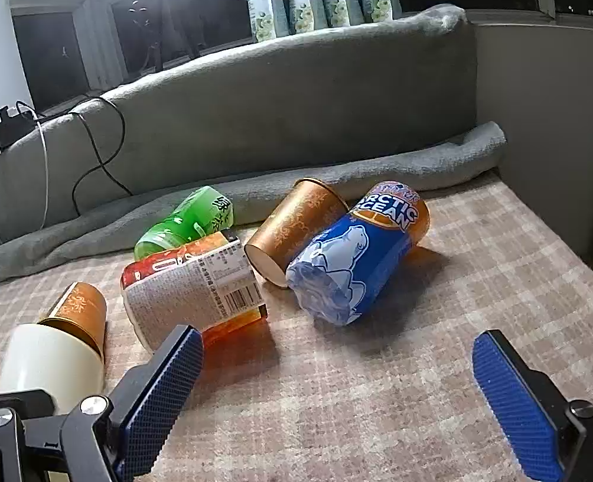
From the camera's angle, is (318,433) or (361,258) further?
(361,258)

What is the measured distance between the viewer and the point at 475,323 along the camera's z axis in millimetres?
229

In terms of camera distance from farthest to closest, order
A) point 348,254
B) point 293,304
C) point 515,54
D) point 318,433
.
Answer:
1. point 515,54
2. point 293,304
3. point 348,254
4. point 318,433

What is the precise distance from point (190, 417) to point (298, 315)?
117 millimetres

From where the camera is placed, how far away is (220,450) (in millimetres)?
195

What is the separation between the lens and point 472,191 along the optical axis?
1.201 feet

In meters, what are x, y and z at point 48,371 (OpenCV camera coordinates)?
(-0.144, 0.074, 0.163)

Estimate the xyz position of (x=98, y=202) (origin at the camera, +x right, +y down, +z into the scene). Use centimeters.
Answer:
(-28.7, -5.3, 46.7)

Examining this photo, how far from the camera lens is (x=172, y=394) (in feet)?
0.303

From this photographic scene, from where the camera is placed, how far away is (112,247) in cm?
44.4

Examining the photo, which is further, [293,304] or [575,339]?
[293,304]

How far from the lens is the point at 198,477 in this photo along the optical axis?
181mm

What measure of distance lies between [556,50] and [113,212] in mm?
637

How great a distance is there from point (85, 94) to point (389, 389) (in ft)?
4.015

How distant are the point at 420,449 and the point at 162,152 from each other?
1.380 ft

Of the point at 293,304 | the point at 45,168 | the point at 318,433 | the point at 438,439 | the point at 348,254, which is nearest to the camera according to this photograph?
the point at 438,439

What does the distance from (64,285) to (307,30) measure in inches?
20.09

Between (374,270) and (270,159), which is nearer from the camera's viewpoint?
(374,270)

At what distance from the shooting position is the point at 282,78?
386 mm

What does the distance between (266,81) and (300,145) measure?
0.288 ft

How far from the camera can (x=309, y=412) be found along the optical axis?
0.679ft

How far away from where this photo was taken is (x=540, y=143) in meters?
0.417

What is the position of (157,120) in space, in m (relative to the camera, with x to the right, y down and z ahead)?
(-0.173, -0.146, 0.409)
